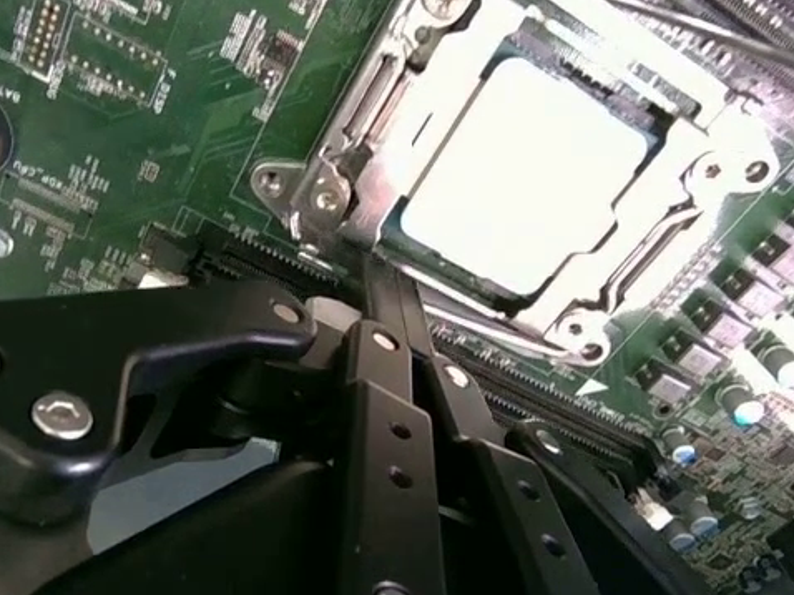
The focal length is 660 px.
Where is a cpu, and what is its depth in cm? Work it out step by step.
Location: (524, 168)
Edges: (470, 272), (587, 94)
Span in pixels = sqrt((587 - 470)**2 + (272 - 94)**2) = 213 px
Real span ~ 4.4 cm
Depth = focal length * real span / span in pixels = 660 * 4.4 / 213 = 13.6 cm
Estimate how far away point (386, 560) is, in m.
0.068
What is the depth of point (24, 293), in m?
0.168
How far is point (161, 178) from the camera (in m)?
0.151
